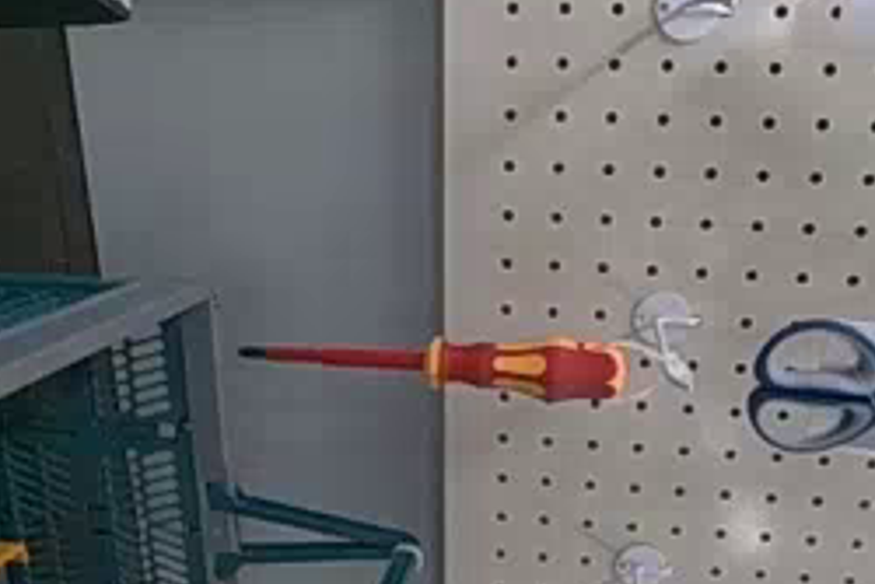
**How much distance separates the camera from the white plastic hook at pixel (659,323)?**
about 438 mm

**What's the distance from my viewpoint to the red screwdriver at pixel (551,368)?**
about 380 mm

